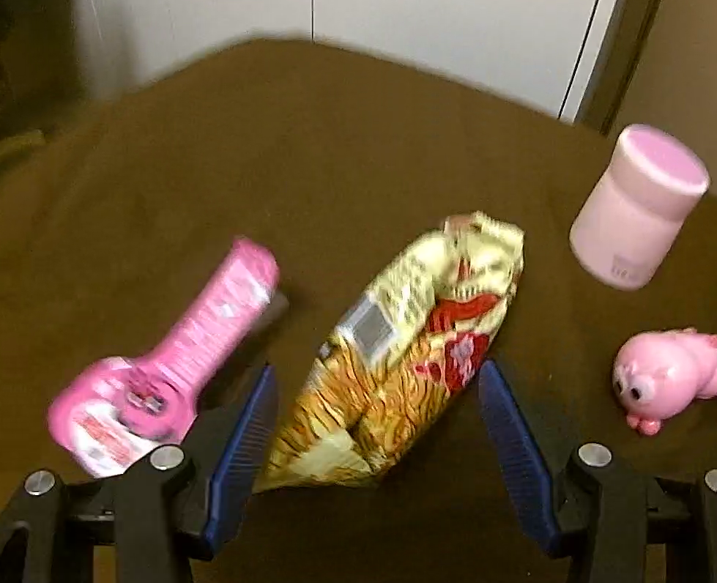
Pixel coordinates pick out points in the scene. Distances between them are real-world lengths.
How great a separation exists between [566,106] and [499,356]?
0.42 metres

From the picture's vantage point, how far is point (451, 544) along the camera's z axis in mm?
124

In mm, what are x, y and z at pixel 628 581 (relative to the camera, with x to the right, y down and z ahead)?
(38, 42, 46)

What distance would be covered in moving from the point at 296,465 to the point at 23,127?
150.9cm

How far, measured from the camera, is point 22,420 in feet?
0.43

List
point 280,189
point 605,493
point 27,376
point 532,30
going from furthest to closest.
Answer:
1. point 532,30
2. point 280,189
3. point 27,376
4. point 605,493

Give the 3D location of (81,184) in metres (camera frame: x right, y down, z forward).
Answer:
(-0.154, -0.056, 0.210)

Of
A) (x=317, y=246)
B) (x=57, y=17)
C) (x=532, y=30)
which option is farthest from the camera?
(x=57, y=17)

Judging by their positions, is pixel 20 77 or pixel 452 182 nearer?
pixel 452 182

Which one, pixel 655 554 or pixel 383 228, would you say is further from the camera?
pixel 383 228

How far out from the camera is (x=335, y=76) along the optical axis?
12.28 inches

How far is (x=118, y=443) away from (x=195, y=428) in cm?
4.9

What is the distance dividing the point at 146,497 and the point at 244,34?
2.559ft

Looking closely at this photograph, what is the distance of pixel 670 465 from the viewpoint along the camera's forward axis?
0.14 m

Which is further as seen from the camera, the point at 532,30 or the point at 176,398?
the point at 532,30

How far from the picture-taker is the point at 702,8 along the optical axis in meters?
0.56

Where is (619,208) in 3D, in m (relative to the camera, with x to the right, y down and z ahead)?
(0.122, -0.037, 0.182)

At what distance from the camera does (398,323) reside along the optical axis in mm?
145

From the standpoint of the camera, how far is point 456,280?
168 millimetres

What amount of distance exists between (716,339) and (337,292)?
16.4cm

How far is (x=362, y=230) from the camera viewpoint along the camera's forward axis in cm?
20.8

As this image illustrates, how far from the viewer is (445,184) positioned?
23.8cm

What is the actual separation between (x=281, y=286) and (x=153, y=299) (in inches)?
2.15
